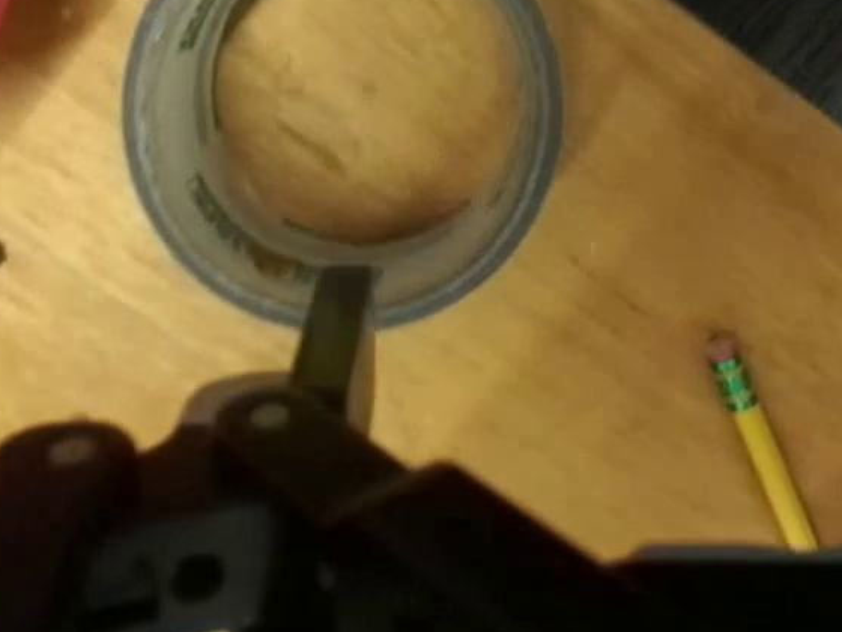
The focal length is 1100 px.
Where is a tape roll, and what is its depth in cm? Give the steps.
Location: (248, 253)
Endpoints: (124, 106), (563, 106)
Apparent size = 563 − 124 = 439 px
Actual size ≈ 8.9 cm
Depth = focal length × actual size ÷ apparent size = 1100 × 8.9 ÷ 439 = 22.3 cm
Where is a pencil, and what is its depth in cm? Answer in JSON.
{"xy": [722, 346], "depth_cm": 27.7}
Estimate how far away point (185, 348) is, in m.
0.286
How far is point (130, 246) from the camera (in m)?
0.282
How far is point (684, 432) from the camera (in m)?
0.286
